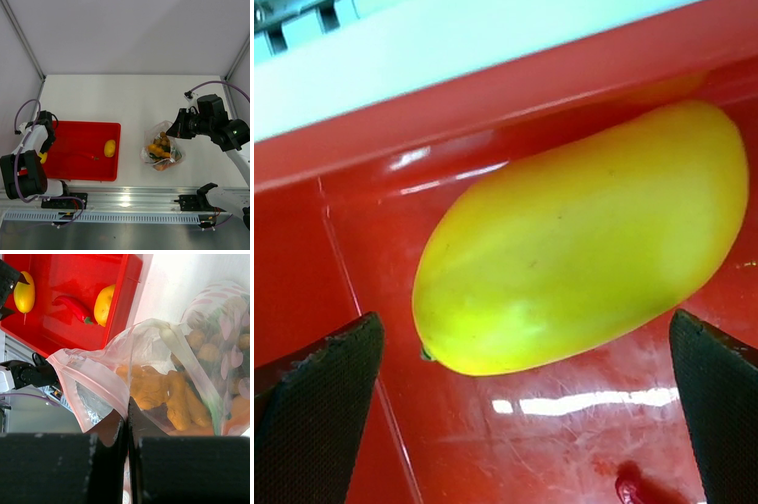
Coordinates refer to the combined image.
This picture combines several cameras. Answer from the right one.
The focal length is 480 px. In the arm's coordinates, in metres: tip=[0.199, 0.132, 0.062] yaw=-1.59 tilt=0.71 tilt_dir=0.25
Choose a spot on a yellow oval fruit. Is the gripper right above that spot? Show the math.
Yellow oval fruit: pixel (586, 238)
Where the gripper would land: (518, 316)
Error right in the picture ≈ 0.021 m
Error up in the picture ≈ 0.026 m
Picture right, in the arm's axes = (cos(yaw), sin(yaw)) = (cos(-1.59), sin(-1.59)) = (-0.019, -1.000)
Picture up, in the arm's axes = (-sin(yaw), cos(yaw)) = (1.000, -0.019)
Move = error right × picture right + error up × picture up = 0.021 × (-0.019, -1.000) + 0.026 × (1.000, -0.019) = (0.026, -0.021) m
Goal = tip + move = (0.199, 0.132) + (0.026, -0.021) = (0.225, 0.111) m
Distance to move = √(0.026² + (-0.021)²) = 0.033 m
Lined up (within 0.02 m)? 0.033 ≥ 0.02, so no
